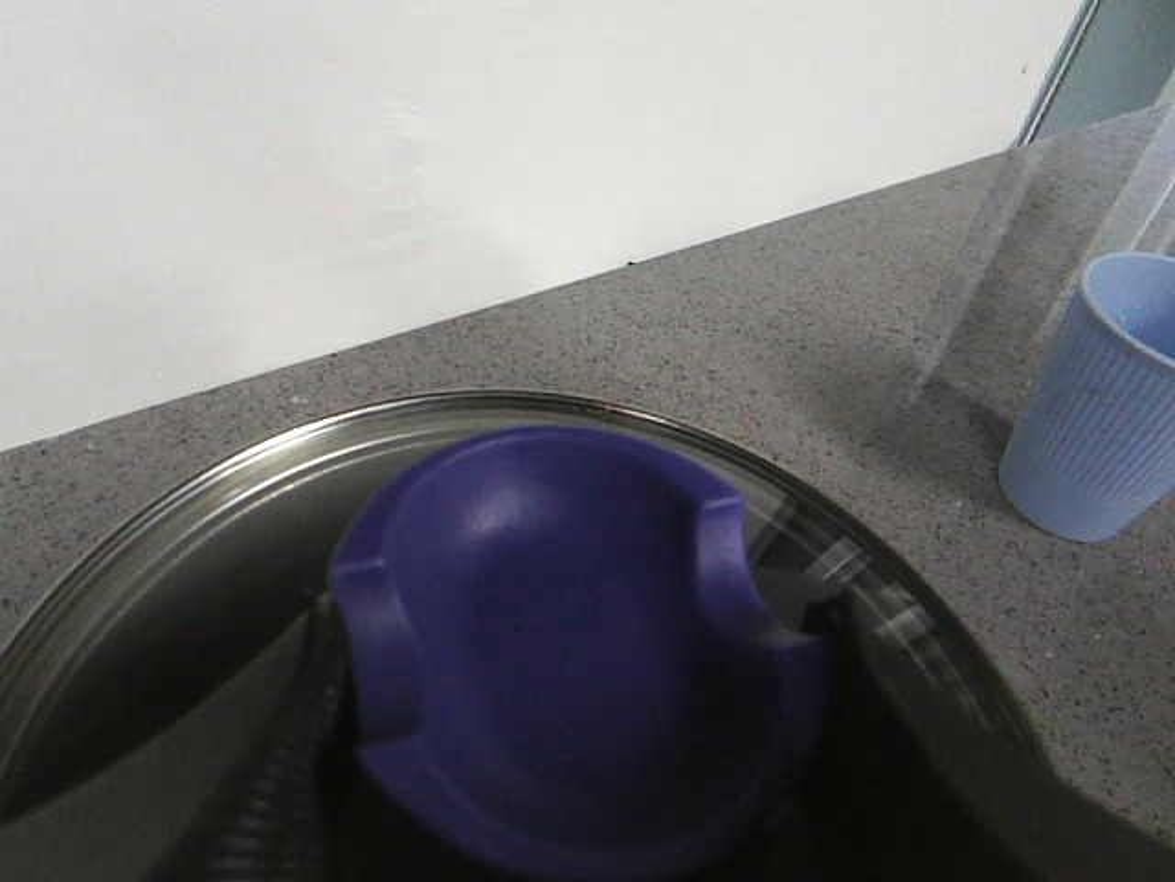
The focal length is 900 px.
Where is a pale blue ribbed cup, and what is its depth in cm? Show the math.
Location: (1087, 463)
Opposite edges: (1086, 267), (1086, 541)
Apparent span = 541 − 267 = 274 px
Real span ≈ 11.9 cm
Depth = focal length × real span ÷ apparent span = 900 × 11.9 ÷ 274 = 39.1 cm
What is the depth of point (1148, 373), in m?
0.33
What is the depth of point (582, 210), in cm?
45.2
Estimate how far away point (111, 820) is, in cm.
6.6
